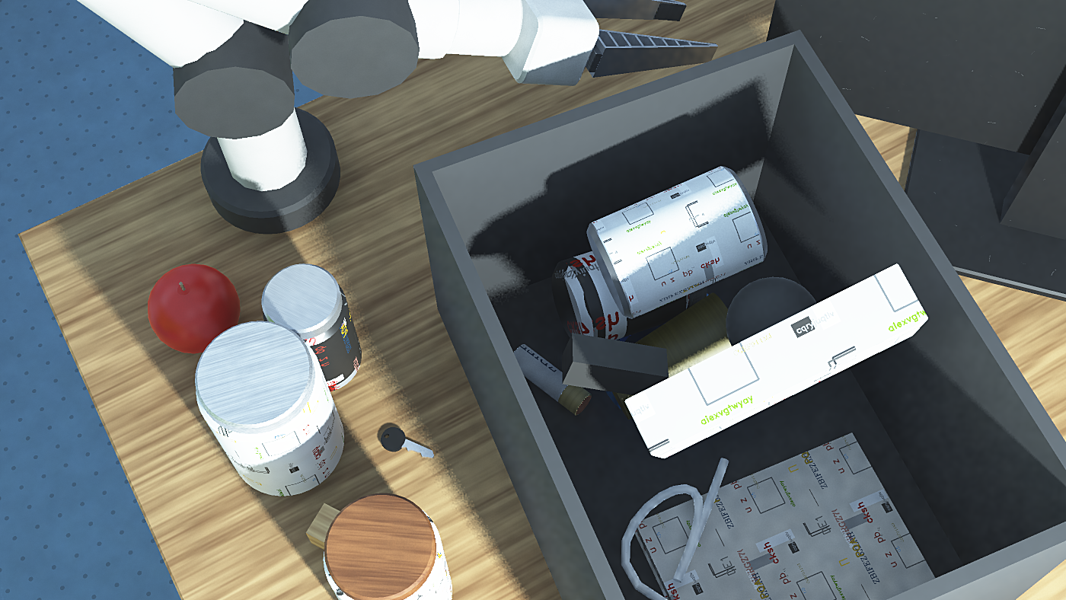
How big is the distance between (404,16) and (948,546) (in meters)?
0.565

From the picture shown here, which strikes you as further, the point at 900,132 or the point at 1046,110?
the point at 900,132

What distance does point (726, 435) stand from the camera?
3.412ft

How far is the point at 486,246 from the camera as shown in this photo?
1.019m

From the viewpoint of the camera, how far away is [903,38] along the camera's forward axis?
99.5cm

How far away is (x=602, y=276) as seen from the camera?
3.154 ft

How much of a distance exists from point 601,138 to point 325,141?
295 mm

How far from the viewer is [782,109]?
3.308 ft

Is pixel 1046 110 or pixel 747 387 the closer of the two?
pixel 747 387

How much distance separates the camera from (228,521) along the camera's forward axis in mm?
1016

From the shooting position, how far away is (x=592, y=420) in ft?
3.436

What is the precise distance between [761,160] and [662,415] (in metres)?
0.341

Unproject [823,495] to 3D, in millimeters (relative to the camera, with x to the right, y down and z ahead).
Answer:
(221, 148, 994)

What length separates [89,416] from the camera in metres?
1.852

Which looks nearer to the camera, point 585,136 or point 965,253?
point 585,136

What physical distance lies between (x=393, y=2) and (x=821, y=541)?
0.501 m

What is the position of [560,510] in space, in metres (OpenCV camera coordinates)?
(0.017, 0.131, 0.816)
